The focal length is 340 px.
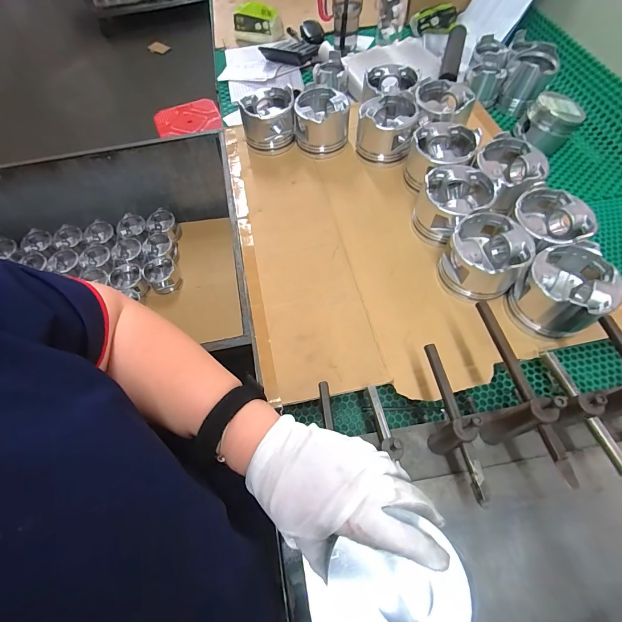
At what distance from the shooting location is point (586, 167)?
2.703 feet

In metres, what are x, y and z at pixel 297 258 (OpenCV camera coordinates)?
(-0.025, -0.087, 0.568)

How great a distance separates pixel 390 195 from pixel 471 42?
0.80 m

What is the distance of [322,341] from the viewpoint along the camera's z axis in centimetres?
48.6

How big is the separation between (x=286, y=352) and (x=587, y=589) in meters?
0.38

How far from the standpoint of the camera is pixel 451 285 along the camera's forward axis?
530 millimetres

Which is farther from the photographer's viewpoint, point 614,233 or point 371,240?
point 614,233

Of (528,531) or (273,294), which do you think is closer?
(528,531)

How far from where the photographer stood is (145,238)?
1223 millimetres

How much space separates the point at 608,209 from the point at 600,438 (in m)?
0.66

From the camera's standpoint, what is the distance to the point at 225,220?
1339 mm

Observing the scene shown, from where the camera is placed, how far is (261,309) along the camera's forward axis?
51.6 cm

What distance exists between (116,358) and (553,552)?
0.45 metres

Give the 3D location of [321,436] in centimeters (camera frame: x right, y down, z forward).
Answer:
(0.9, 11.2, 30.3)

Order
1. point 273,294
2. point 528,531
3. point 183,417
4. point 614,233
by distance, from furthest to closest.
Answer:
point 614,233
point 273,294
point 528,531
point 183,417

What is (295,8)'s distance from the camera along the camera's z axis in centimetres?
141.5

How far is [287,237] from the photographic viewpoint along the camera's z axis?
0.59 metres

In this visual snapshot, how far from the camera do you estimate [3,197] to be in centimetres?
110.9

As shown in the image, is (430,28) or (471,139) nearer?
(471,139)

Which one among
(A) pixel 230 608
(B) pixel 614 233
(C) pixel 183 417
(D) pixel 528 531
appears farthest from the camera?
(B) pixel 614 233

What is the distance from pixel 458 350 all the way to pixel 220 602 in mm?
395

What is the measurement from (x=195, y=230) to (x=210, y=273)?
23.5 centimetres

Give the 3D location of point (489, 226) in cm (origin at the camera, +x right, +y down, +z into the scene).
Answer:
(26.0, -12.3, 51.5)
